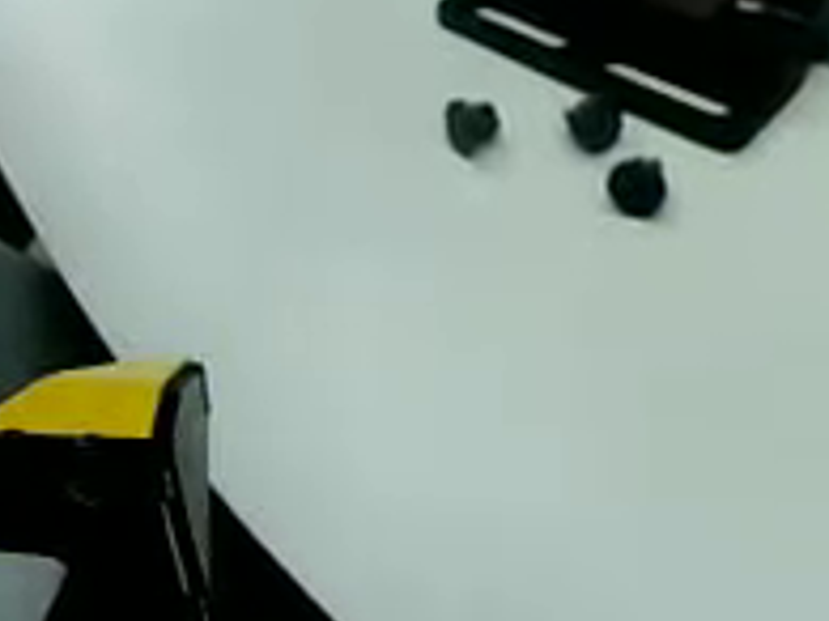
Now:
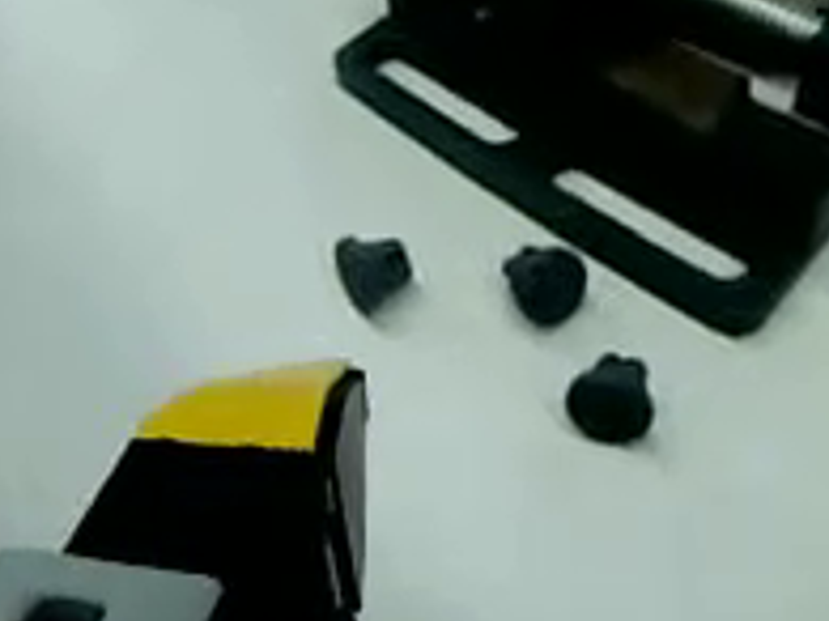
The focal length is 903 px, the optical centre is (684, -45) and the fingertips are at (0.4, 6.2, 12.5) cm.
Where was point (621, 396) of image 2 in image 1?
[642, 175]
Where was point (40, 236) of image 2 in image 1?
[209, 131]
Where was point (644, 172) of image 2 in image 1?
[662, 60]
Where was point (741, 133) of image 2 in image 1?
[728, 21]
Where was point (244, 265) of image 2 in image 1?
[370, 129]
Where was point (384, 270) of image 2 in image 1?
[480, 122]
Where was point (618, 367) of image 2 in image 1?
[641, 162]
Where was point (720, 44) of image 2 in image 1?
out of view
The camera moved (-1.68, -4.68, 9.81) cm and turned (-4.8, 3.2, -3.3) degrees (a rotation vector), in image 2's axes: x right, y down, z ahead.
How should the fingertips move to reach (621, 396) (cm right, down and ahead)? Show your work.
Match in image 1: (642, 175)
Lens distortion: too large to triangulate
Depth ≈ 16.7 cm
Right of the camera ≈ -1.3 cm
Down from the camera ≈ 8.9 cm
From the fingertips = (right, down, depth) − fingertips = (-1.3, 8.9, 16.7) − (0.4, 6.2, 12.5) = (-1.7, 2.7, 4.2) cm
Between the fingers? no
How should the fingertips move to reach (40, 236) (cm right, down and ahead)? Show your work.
Match in image 1: (209, 131)
Lens distortion: too large to triangulate
Depth ≈ 19.9 cm
Right of the camera ≈ -18.3 cm
Down from the camera ≈ 8.0 cm
From the fingertips = (right, down, depth) − fingertips = (-18.3, 8.0, 19.9) − (0.4, 6.2, 12.5) = (-18.7, 1.8, 7.4) cm
Between the fingers? no
